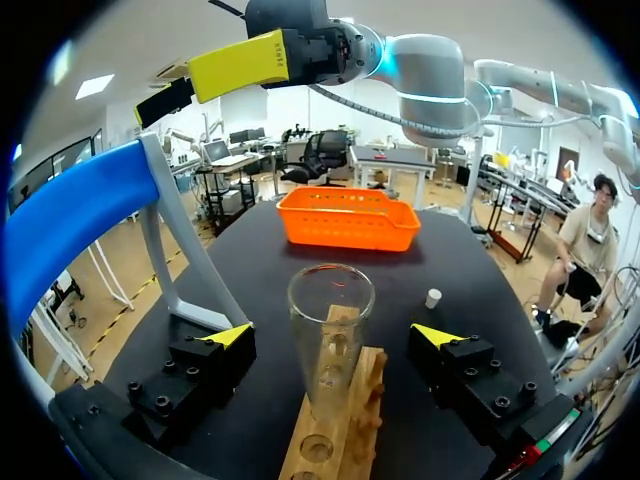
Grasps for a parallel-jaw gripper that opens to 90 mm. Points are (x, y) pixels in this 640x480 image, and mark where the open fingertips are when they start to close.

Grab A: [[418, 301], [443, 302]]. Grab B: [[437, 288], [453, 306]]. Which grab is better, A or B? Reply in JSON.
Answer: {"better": "A", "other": "misses"}

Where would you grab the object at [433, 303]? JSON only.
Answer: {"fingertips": [[419, 297], [442, 308]]}

